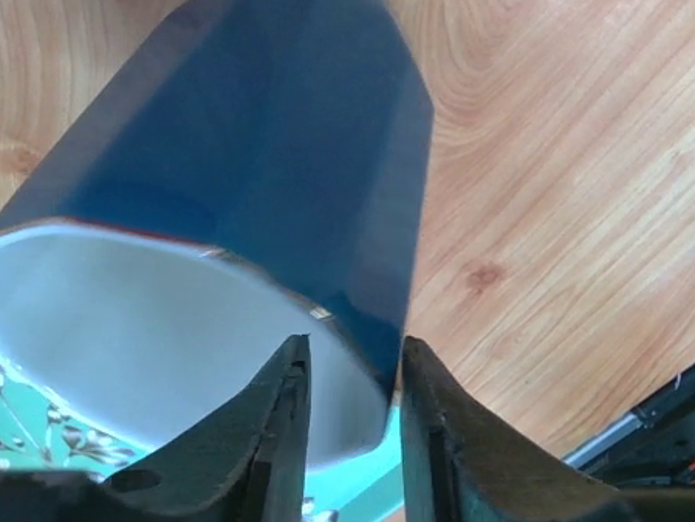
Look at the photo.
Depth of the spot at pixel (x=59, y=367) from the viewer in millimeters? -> 157 millimetres
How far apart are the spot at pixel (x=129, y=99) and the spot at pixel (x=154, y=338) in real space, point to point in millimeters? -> 62 millimetres
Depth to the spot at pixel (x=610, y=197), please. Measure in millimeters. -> 235 millimetres
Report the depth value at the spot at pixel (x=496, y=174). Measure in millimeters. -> 231 millimetres
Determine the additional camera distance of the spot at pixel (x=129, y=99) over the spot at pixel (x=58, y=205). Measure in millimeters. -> 21 millimetres
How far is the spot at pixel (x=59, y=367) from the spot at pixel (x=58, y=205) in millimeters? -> 54 millimetres
